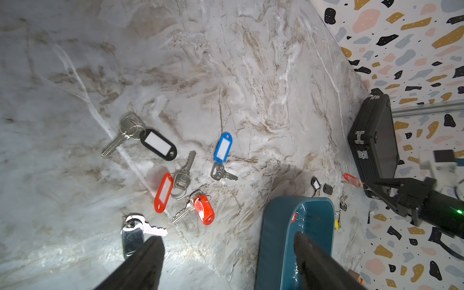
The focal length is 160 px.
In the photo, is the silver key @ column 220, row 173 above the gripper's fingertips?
yes
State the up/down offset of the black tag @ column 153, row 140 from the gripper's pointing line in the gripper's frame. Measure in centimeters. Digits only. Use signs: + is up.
0.9
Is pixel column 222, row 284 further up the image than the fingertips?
no
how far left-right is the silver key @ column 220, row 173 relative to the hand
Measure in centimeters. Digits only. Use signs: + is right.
-1.5
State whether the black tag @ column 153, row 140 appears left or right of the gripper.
left
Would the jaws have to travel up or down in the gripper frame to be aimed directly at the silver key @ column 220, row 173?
down
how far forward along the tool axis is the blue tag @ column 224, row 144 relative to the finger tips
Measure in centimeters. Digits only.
17.1
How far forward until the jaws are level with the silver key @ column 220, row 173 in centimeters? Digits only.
15.1
